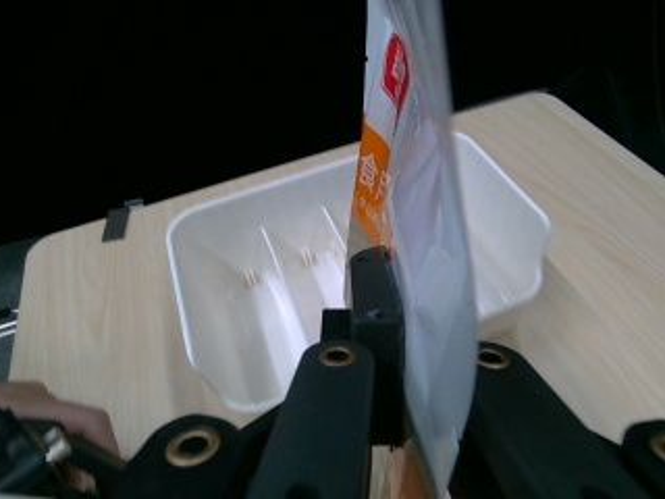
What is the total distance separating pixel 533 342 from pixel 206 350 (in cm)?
23.0

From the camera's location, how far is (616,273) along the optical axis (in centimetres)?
35.9

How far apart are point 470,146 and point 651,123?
1.156m

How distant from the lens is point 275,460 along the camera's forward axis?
0.051 m

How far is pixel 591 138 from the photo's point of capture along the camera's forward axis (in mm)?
476

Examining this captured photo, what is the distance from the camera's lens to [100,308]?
0.393m

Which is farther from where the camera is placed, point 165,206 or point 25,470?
point 165,206

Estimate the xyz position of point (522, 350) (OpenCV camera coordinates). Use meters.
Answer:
(0.138, 0.073, 0.324)

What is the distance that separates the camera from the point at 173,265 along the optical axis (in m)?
0.290

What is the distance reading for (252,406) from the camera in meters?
0.266

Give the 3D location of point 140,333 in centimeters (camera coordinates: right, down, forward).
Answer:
(-15.7, 6.9, 37.2)

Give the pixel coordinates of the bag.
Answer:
(412, 250)

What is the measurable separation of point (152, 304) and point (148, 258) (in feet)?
0.181

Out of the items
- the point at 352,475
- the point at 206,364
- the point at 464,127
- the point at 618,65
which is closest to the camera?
the point at 352,475

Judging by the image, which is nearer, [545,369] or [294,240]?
[545,369]

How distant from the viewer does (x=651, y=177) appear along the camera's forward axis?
428mm

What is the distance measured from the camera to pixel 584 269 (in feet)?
1.199

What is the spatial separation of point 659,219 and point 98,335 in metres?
0.493
